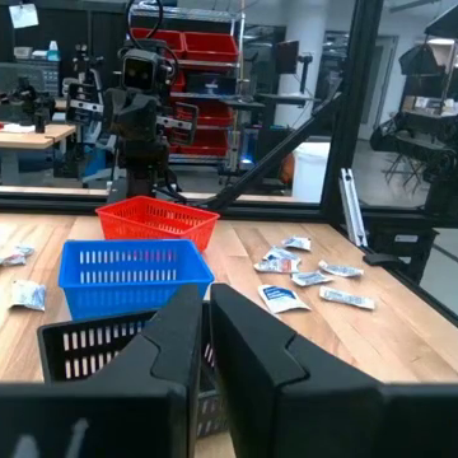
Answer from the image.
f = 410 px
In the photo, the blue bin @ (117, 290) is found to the left of the gripper.
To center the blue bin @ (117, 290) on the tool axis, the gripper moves 0.062 m to the left and 0.133 m down.
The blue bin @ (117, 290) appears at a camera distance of 0.399 m.
